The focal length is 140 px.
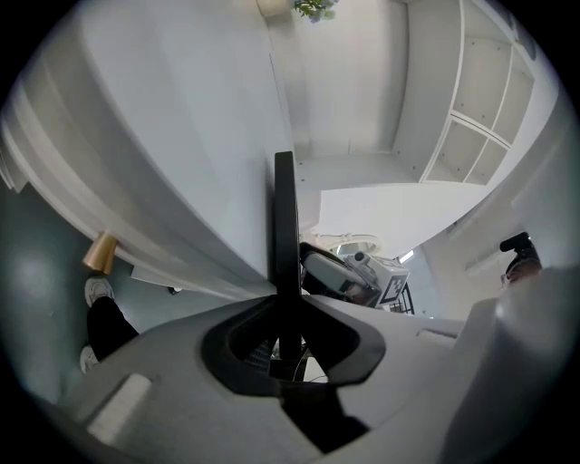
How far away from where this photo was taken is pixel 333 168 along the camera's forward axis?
542mm

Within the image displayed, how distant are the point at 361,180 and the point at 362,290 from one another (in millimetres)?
447

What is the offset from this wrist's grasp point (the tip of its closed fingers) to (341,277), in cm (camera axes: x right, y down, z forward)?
(5.9, 0.8, 5.7)

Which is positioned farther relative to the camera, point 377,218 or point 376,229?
point 376,229

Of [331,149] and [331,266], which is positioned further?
[331,149]

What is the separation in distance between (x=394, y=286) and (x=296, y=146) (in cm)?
62.7

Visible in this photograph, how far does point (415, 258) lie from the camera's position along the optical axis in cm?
366.9

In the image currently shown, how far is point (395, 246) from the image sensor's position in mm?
1534

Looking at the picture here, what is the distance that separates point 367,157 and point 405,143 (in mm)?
191

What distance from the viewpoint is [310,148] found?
22.77 inches

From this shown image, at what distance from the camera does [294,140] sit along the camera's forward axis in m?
0.543

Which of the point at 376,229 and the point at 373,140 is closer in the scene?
the point at 373,140

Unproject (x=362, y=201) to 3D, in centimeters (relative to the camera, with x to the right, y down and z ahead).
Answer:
(50.6, -20.5, 89.0)

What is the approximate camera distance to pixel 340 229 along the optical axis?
1.194 m

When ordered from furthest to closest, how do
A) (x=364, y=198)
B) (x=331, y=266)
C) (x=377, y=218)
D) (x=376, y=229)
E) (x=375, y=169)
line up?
(x=376, y=229) → (x=377, y=218) → (x=364, y=198) → (x=375, y=169) → (x=331, y=266)

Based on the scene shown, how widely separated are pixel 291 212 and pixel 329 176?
0.474 meters

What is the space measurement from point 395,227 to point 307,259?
144.8cm

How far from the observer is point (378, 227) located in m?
1.157

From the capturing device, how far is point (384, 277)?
17.0 centimetres

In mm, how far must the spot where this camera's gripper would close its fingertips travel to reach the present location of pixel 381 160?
729

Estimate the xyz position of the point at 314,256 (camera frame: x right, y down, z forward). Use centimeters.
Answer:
(3.1, 3.3, 16.9)

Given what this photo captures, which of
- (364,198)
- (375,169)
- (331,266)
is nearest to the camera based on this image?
(331,266)

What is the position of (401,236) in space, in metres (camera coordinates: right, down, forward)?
(1.299, 0.073, 1.334)

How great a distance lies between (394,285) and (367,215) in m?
0.991

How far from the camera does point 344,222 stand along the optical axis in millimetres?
1103
